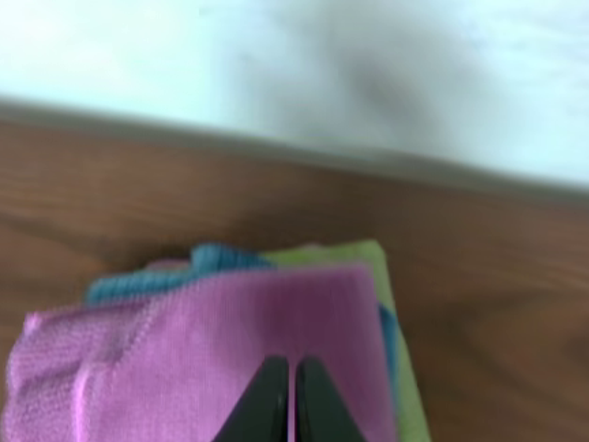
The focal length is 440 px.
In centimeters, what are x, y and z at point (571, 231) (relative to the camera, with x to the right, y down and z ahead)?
(19.8, 0.7, 31.6)

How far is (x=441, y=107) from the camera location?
29.4 cm

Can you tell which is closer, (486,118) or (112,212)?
(486,118)

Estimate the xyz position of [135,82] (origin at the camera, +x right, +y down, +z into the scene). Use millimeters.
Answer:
(-117, -101, 322)

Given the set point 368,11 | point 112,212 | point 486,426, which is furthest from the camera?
point 112,212

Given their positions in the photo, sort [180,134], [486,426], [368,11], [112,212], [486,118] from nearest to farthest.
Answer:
[368,11], [486,426], [486,118], [112,212], [180,134]

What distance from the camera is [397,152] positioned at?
338 mm

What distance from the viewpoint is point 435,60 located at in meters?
0.27

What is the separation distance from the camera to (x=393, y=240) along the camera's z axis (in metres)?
0.31

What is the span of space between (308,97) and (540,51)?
0.14 meters

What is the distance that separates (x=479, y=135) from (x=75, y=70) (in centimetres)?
29.4

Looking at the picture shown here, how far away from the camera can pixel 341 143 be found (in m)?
0.34

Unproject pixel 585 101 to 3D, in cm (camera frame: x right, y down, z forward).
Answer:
(17.8, -7.3, 27.0)

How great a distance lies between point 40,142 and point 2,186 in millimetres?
43

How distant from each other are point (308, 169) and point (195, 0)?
13.7cm

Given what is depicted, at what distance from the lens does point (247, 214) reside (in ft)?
1.05

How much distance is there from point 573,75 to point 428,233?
129 mm

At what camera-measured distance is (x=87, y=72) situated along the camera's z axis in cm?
32.2

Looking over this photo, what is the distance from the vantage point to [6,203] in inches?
12.69

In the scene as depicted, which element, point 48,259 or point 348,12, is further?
point 48,259

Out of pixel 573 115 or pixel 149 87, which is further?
pixel 149 87

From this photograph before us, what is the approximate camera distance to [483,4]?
0.23 metres

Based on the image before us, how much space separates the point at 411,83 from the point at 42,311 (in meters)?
0.29
